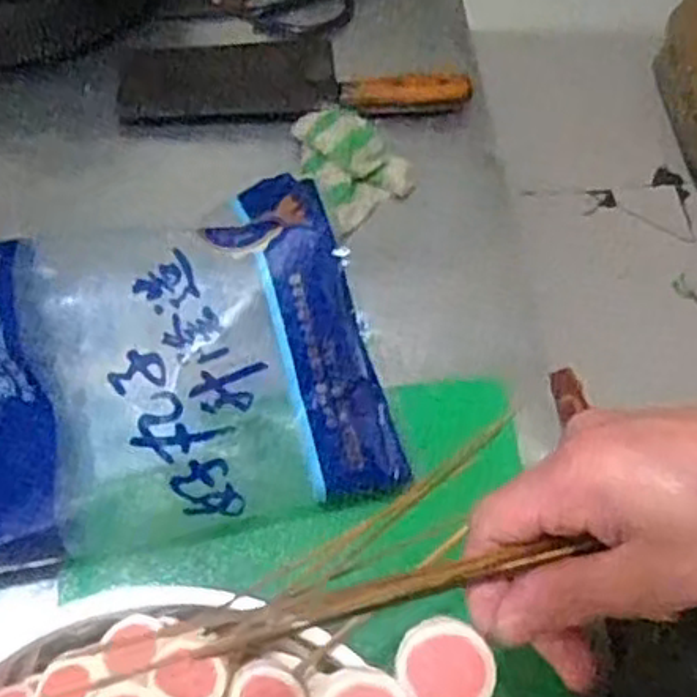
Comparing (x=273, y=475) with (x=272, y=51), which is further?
(x=272, y=51)

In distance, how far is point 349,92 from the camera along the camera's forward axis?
0.78 meters

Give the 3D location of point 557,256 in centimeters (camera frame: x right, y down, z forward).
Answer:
(38.9, -17.4, 172.7)

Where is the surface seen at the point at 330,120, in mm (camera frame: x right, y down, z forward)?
(-16, -192, 768)

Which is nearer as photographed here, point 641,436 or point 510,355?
point 641,436

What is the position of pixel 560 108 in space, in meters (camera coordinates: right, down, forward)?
(0.464, -0.529, 2.018)

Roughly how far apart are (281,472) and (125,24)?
457 mm

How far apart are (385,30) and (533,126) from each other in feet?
3.93

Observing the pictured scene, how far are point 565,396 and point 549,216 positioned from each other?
35.7cm

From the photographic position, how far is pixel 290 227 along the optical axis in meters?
0.59

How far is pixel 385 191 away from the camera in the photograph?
2.540ft

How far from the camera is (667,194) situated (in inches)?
70.36

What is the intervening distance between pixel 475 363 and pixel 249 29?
0.39m

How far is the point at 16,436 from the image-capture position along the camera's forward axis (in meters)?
0.59

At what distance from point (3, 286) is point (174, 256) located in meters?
0.12

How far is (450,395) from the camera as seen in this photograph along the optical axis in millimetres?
681

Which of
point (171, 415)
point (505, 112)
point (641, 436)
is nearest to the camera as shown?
point (641, 436)

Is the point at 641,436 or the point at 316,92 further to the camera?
the point at 316,92

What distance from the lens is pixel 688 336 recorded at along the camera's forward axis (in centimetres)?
162.7

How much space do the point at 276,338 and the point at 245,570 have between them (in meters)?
0.16

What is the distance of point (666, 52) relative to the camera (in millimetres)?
1708

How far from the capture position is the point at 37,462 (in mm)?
585

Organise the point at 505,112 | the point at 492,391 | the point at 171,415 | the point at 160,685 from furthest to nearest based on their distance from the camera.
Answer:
the point at 505,112 > the point at 492,391 > the point at 171,415 > the point at 160,685
